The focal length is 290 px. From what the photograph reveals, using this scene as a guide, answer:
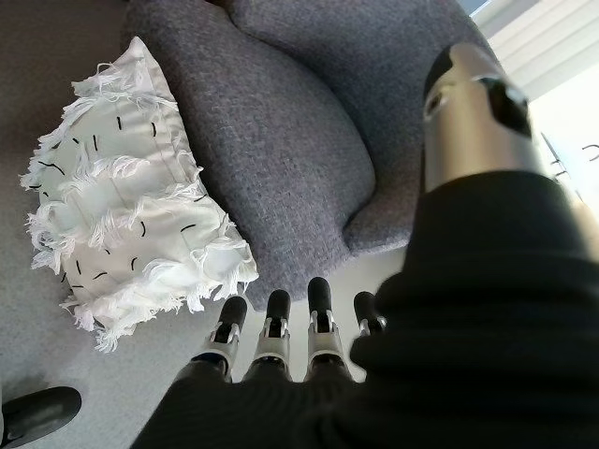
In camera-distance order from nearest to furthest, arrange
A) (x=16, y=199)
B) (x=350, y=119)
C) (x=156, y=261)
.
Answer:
(x=156, y=261) → (x=16, y=199) → (x=350, y=119)

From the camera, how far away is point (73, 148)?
414mm

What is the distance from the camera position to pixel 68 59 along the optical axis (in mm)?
735

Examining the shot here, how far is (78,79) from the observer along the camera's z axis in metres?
0.731

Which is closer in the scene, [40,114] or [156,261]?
[156,261]

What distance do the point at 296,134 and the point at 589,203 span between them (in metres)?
1.796

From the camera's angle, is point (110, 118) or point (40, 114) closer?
point (110, 118)

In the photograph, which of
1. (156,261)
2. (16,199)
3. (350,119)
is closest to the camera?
(156,261)

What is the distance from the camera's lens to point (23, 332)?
0.492m

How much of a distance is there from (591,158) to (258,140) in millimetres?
1828

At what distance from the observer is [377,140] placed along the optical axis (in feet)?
2.820

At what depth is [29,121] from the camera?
0.624 m

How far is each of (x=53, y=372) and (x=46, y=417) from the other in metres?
0.080

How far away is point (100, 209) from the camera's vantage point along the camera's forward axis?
407 millimetres

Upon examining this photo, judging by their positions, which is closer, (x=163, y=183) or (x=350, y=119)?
(x=163, y=183)

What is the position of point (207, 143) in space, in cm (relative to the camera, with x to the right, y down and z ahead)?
(-14.4, -13.9, 47.5)

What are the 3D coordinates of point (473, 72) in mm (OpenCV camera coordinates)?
(40, -34, 63)

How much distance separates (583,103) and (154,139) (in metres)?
1.936

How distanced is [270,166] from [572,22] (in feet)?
5.503

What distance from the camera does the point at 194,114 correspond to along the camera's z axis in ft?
1.553

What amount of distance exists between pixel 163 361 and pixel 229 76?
1.966 ft

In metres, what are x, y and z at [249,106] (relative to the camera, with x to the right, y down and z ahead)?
(-0.080, -0.219, 0.517)

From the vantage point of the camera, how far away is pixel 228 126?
18.63 inches
